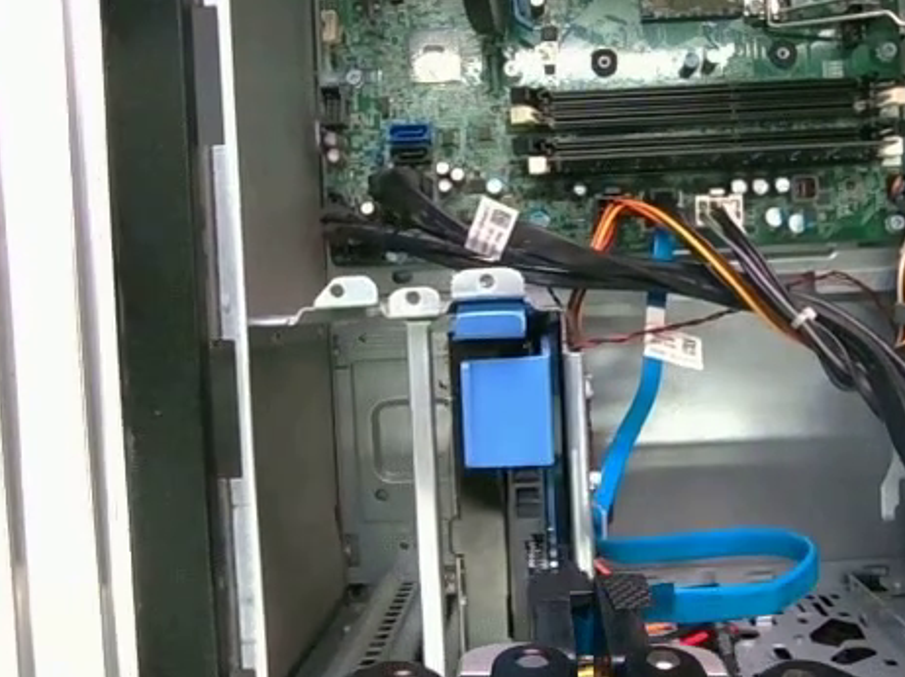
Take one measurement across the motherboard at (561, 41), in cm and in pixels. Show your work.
True size ≈ 24.6 cm
Edges: (320, 41), (902, 41)
Size in pixels = 902 − 320 = 582 px
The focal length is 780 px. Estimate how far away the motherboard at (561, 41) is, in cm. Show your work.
Depth = focal length × true size / size in pixels = 780 × 24.6 / 582 = 33.0 cm
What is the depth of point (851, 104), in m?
0.320
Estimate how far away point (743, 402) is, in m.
0.348
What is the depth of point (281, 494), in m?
0.259
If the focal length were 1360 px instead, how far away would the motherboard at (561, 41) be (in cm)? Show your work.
Depth = focal length × true size / size in pixels = 1360 × 24.6 / 582 = 57.5 cm
